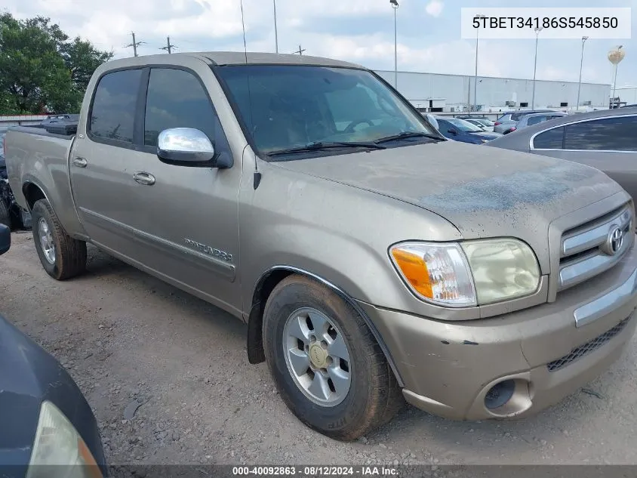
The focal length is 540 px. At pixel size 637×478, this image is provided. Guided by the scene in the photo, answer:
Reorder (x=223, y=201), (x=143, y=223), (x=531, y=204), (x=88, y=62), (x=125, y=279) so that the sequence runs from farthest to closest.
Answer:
(x=88, y=62)
(x=125, y=279)
(x=143, y=223)
(x=223, y=201)
(x=531, y=204)

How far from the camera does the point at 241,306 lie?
117 inches

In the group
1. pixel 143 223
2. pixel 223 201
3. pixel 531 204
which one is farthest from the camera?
pixel 143 223

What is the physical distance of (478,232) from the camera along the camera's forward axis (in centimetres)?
206

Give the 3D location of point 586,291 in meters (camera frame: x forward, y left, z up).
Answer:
(2.29, -1.14, -0.22)

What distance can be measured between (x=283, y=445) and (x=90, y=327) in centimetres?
217

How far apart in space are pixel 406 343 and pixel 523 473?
0.87 metres

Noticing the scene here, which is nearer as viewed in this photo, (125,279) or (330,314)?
(330,314)

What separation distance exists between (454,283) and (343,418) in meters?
0.87

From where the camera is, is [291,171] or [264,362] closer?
[291,171]

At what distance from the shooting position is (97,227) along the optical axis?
4.18m

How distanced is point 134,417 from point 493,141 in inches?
171

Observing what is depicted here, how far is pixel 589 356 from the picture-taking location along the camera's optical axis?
7.42 feet

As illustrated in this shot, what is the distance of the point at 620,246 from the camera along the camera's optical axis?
252 cm

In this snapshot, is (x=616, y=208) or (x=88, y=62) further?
(x=88, y=62)

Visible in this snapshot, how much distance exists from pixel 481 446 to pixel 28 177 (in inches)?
179

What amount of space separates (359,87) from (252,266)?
5.31 feet

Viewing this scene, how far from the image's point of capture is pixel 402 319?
2.08 m

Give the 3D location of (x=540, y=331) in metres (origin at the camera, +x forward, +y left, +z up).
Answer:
(2.04, -0.84, -0.35)

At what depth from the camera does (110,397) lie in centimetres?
308

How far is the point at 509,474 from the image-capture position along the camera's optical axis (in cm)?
235

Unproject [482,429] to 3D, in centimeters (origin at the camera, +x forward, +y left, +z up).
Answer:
(268, -82, -95)

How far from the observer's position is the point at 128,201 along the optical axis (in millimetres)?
3659
